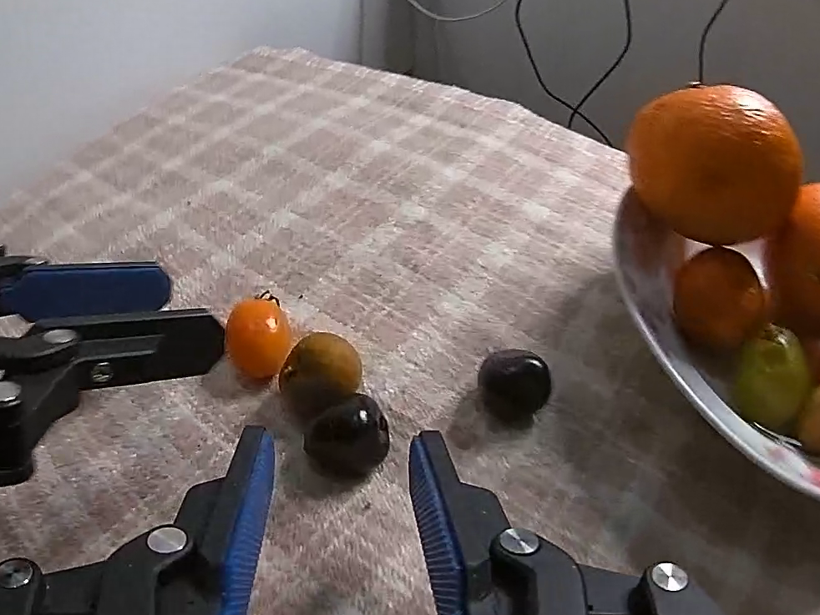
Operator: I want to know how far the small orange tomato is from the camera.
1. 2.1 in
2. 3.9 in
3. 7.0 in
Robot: 3
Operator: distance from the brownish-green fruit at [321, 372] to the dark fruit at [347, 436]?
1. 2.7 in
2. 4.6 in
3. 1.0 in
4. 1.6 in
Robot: 3
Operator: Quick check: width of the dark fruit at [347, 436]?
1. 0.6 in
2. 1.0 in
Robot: 2
